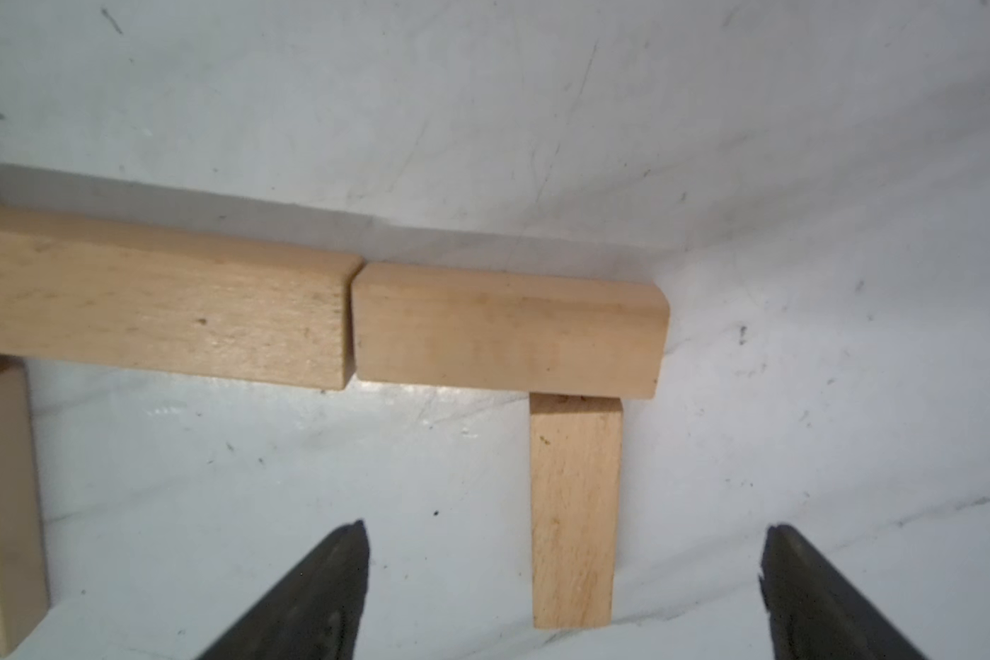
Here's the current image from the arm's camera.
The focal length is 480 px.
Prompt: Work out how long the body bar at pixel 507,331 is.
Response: ~7.5 cm

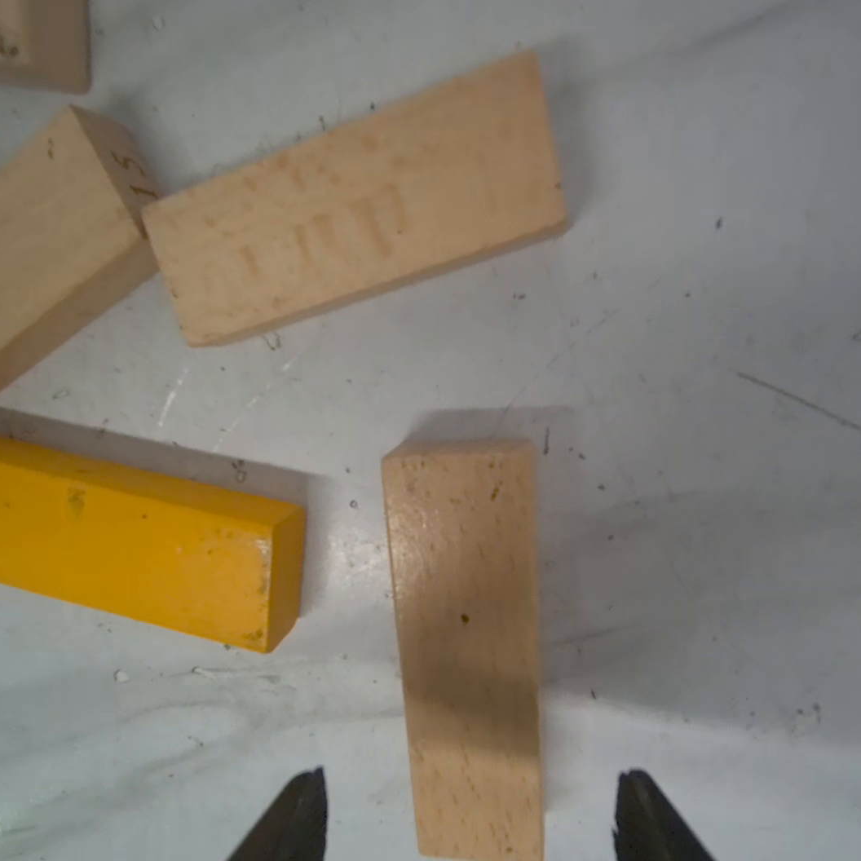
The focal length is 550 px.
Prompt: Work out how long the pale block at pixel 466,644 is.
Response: ~8.8 cm

